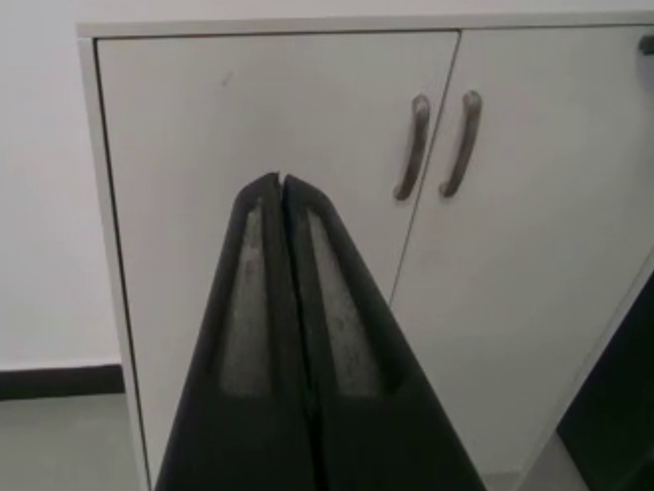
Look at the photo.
The camera is separated from the surface at x=627, y=422 by 874 mm.
The camera is separated from the surface at x=382, y=56 by 412 mm.
The camera is separated from the surface at x=607, y=330 by 667 mm.
The camera is separated from the surface at x=571, y=488 by 991 mm.
The camera is separated from the surface at x=78, y=231 by 757 mm.
The camera is separated from the surface at x=601, y=80 by 468 mm.
Judging by eye, the surface at x=589, y=34 is 441 mm from the camera.
